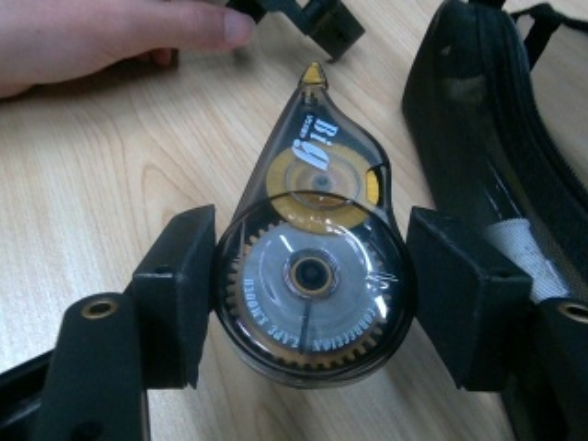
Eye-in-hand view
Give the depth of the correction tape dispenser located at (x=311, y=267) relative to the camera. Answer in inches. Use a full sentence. The camera sees the correction tape dispenser located at (x=311, y=267) at a depth of 3.5 inches.
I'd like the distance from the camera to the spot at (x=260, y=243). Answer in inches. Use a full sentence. In camera coordinates, the spot at (x=260, y=243) has a depth of 3.5 inches.
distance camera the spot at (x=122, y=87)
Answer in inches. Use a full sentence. The spot at (x=122, y=87) lies at roughly 8.3 inches from the camera.
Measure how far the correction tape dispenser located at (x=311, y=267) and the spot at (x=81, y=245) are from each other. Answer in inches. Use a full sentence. The vector from the correction tape dispenser located at (x=311, y=267) to the spot at (x=81, y=245) has a length of 4.7 inches.
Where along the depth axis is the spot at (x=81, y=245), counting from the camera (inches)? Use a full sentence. As far as I can tell, the spot at (x=81, y=245) is 6.4 inches from the camera.
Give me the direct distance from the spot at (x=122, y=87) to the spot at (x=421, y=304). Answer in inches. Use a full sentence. The actual distance between the spot at (x=122, y=87) and the spot at (x=421, y=304) is close to 7.6 inches.
